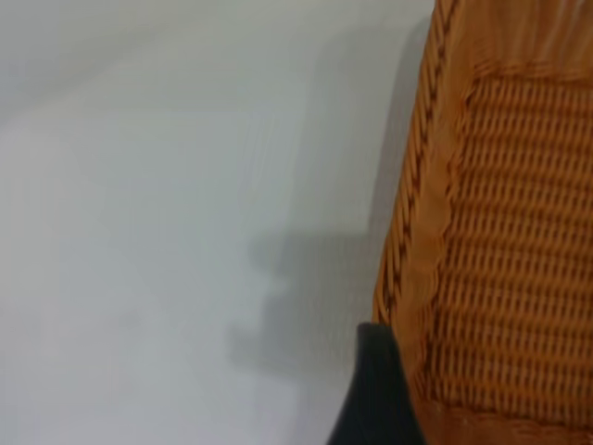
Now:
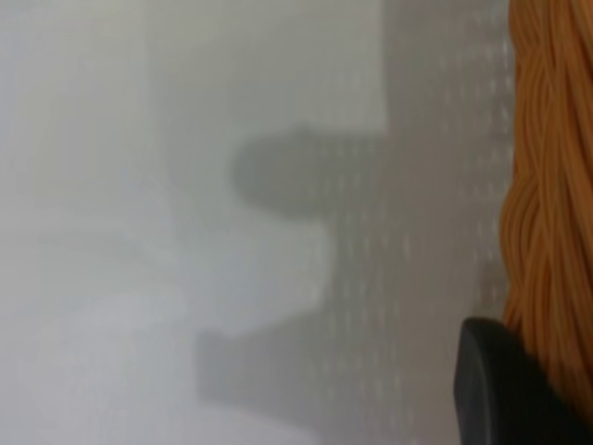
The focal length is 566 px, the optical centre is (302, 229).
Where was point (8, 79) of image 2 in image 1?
[226, 90]
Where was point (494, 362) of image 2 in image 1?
on the gripper
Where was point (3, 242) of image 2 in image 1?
[216, 161]
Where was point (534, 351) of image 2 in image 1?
on the gripper
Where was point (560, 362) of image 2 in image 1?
on the gripper
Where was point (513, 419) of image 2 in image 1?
on the gripper
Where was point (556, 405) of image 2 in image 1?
on the gripper
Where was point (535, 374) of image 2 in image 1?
on the gripper
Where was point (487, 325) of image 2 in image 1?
on the gripper
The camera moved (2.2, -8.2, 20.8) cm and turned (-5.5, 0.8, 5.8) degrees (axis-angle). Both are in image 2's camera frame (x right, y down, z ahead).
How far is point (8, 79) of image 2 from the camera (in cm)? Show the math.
Same point in image 1: (226, 90)
Lens distortion: small
Corrected for the turn = (226, 90) rotated by (5.5, -0.8, -5.8) degrees = (199, 40)
Disparity in x = 199 − 8 = 191 px
Pixels from centre = 199 − 302 = -103 px
Depth = (focal length × move right − pixels from centre × move ahead) / disparity = (566 × 2.2 − (-103) × 20.8) / 191 = (1245.2 − (-2142.4)) / 191 = 3387.6 / 191 = 17.7 cm
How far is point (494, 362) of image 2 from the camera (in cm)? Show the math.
Same point in image 1: it moves with the camera, so can't triangulate
Depth ≈ 10.5 cm
